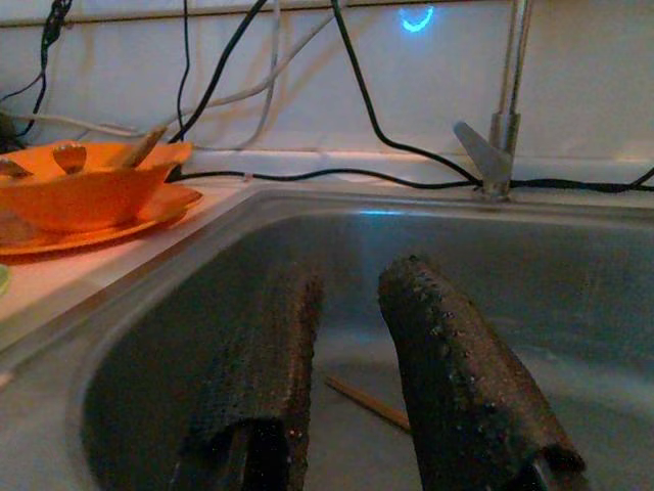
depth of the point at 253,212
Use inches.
16.3 inches
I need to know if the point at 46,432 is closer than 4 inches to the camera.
nope
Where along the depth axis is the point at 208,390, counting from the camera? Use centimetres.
6.2 centimetres
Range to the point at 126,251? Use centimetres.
32.4 centimetres
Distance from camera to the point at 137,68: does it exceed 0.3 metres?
yep
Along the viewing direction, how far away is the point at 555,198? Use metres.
0.421 metres
